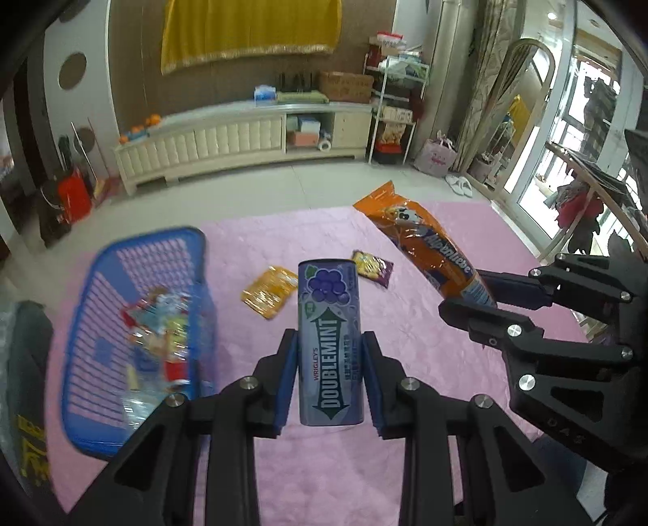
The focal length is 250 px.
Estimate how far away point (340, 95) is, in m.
1.26
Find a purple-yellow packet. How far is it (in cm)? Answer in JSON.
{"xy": [373, 267], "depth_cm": 39.6}
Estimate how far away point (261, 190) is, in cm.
125.5
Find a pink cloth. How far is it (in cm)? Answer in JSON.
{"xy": [324, 465], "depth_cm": 21.0}
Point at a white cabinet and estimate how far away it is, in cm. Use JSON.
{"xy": [203, 142], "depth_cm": 115.8}
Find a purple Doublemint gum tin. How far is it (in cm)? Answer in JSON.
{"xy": [329, 344], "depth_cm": 10.7}
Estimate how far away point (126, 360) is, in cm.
23.0
